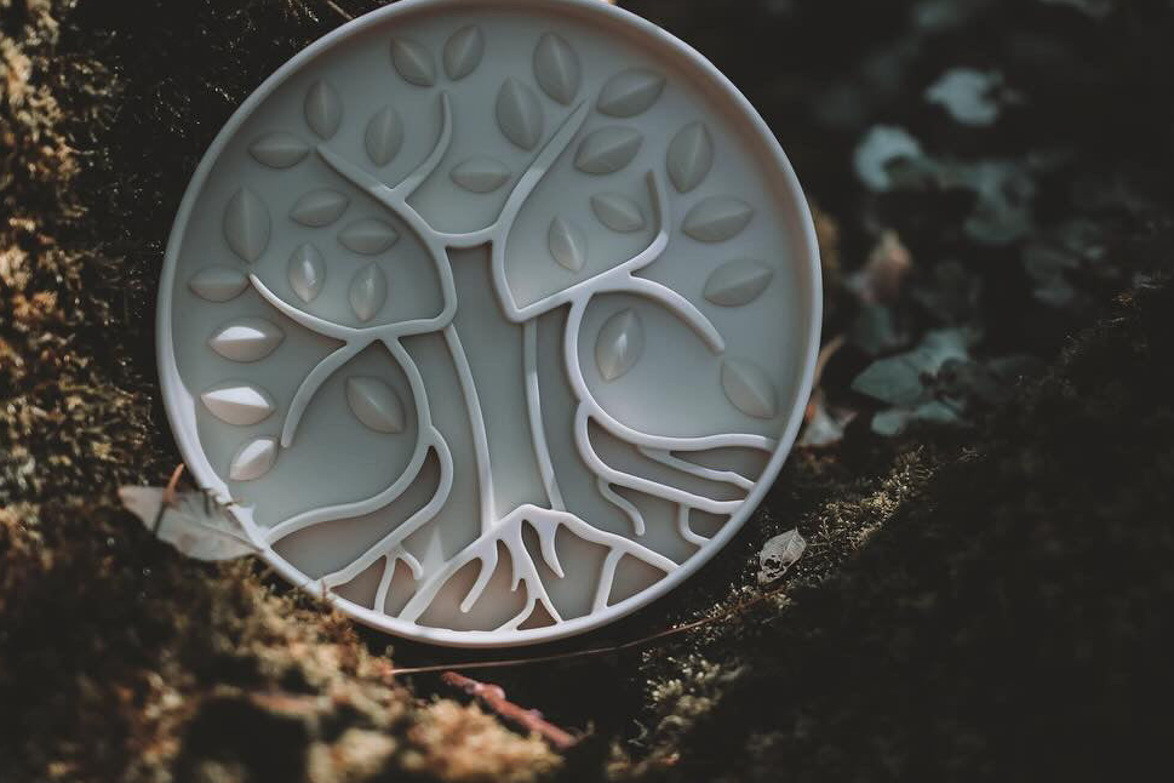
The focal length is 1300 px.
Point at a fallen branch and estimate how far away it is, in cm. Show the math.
Pixel: (513, 710)
Edges: (442, 674), (573, 743)
Size in the image = √((573 - 442)² + (743 - 674)²) = 148 px
Real size ≈ 4.0 cm
Depth = focal length · real size / size in the image = 1300 · 4.0 / 148 = 35.1 cm
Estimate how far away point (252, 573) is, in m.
0.351
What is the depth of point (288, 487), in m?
0.364
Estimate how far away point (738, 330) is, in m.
0.388
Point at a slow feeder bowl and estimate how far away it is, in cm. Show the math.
Pixel: (488, 316)
Edges: (227, 504), (760, 123)
Size in the image = √((760 - 227)² + (504 - 123)²) = 655 px
Real size ≈ 19.0 cm
Depth = focal length · real size / size in the image = 1300 · 19.0 / 655 = 37.7 cm
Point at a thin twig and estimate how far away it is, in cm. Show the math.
Pixel: (588, 651)
Edges: (391, 675), (772, 592)
Size in the image = √((772 - 391)² + (675 - 592)²) = 390 px
Real size ≈ 11.0 cm
Depth = focal length · real size / size in the image = 1300 · 11.0 / 390 = 36.7 cm
